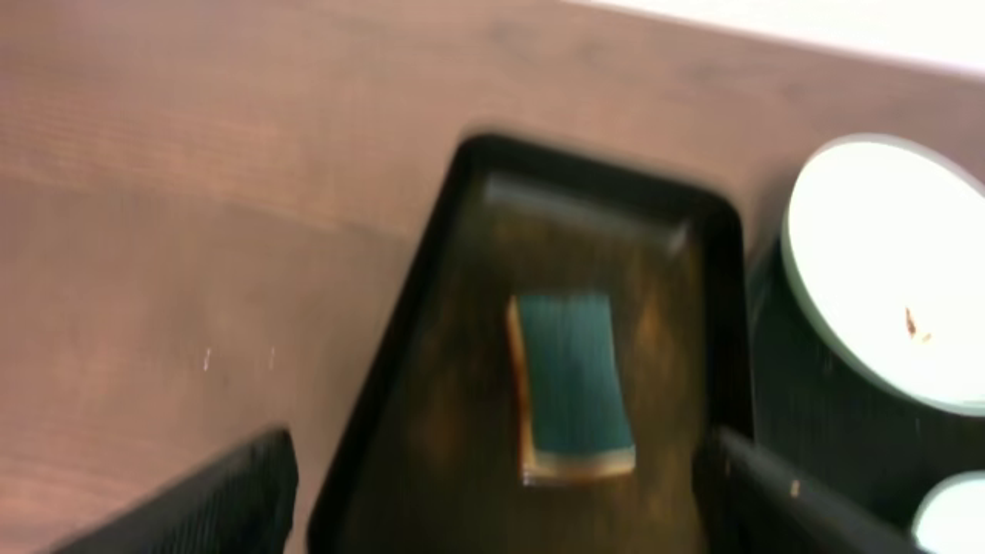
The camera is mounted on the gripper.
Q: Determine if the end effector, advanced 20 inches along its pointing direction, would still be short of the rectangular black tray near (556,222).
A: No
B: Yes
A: A
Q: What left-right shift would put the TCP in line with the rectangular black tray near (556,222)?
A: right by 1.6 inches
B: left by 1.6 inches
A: A
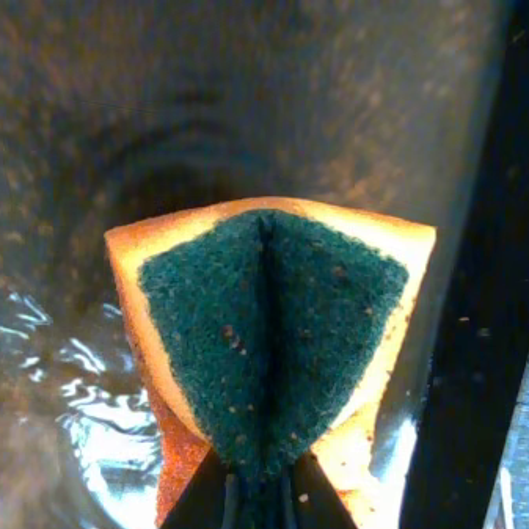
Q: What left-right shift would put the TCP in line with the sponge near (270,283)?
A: right by 0.1 inches
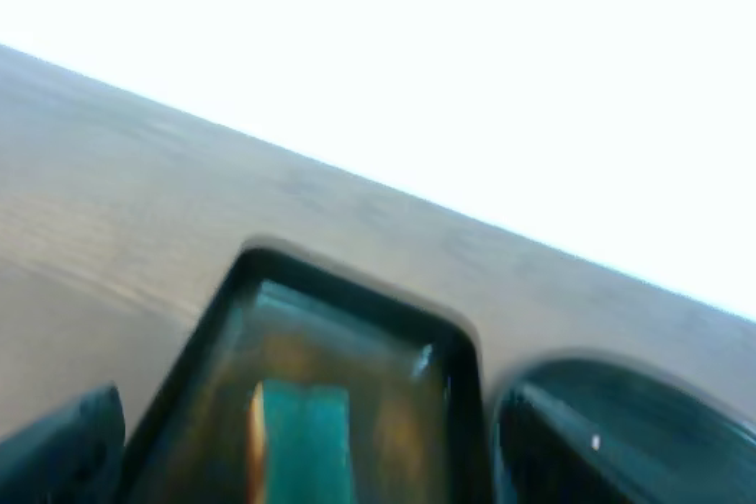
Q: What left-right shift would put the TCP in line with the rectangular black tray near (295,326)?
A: left by 0.5 inches
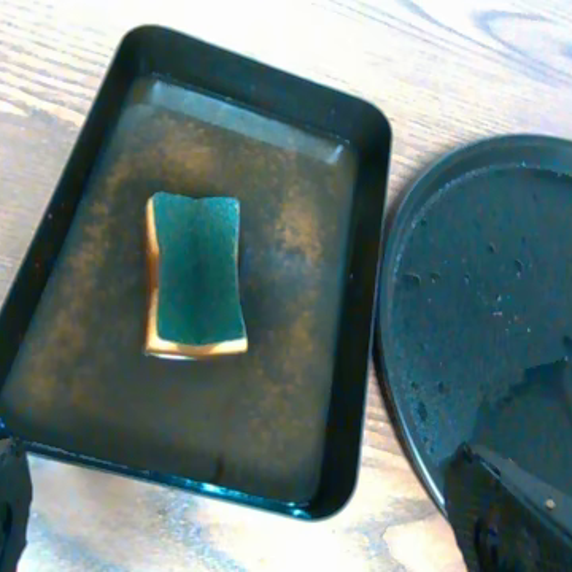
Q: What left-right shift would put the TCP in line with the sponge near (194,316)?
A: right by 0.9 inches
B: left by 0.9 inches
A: B
